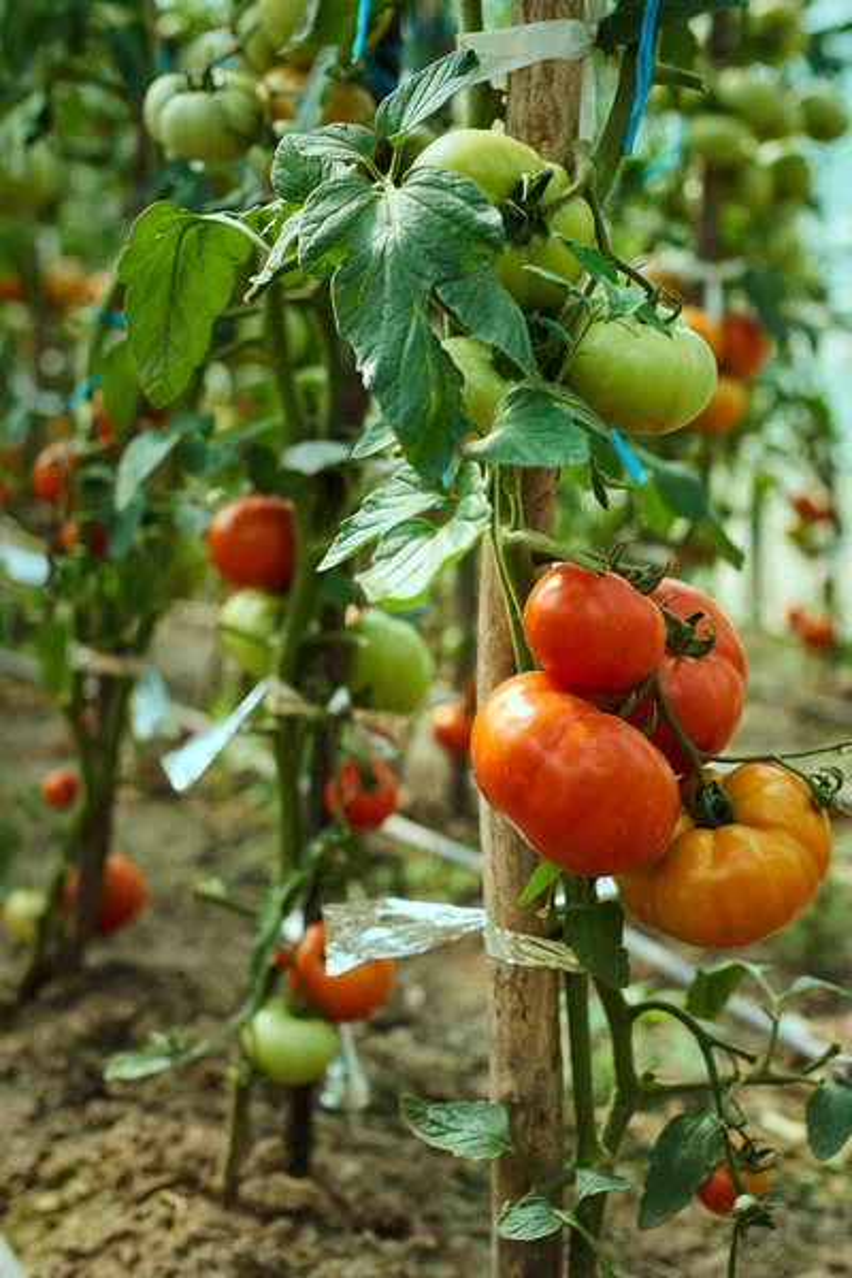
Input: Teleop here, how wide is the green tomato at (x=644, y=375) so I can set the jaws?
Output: About 6.2 cm, judging by the image.
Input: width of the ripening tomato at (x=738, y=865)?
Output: Approximately 8.7 cm.
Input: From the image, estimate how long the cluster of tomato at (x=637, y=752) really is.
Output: Somewhere around 17.2 cm.
